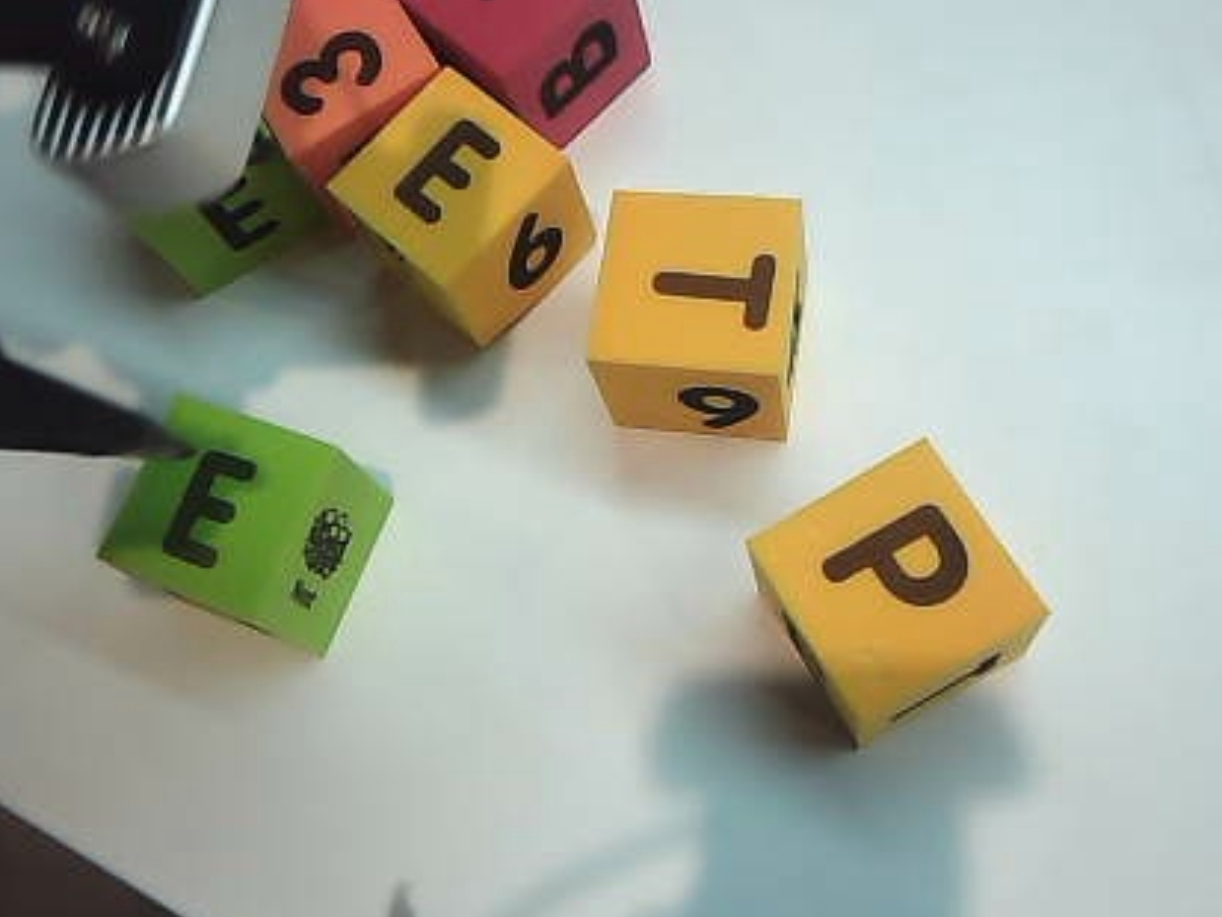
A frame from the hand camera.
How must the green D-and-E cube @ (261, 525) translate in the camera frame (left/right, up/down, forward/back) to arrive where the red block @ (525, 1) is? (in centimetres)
right by 6.8, up by 14.8, forward by 3.5

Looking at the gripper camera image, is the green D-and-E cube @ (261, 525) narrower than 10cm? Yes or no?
Yes.

